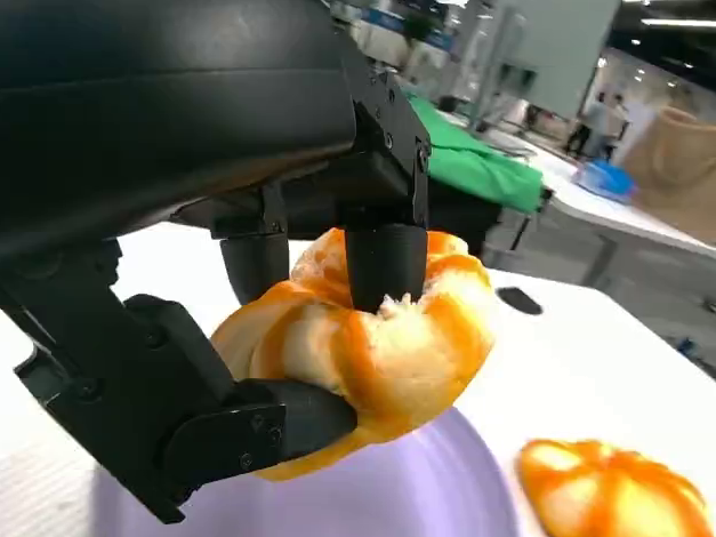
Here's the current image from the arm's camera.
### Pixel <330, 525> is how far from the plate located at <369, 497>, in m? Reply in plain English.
The straight-line distance between the plate located at <369, 497> and pixel <330, 525> is 0.028 meters.

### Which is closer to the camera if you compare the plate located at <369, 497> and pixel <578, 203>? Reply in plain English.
Of pixel <578, 203> and the plate located at <369, 497>, the one nearer the lens is the plate located at <369, 497>.

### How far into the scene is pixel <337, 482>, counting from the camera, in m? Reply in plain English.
Pixel <337, 482> appears at a camera distance of 0.238 meters.

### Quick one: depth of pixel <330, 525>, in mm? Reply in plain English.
Pixel <330, 525> sits 215 millimeters from the camera.

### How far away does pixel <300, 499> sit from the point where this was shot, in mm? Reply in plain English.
The range from the camera to pixel <300, 499> is 223 millimeters.

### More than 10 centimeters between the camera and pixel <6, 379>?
Yes

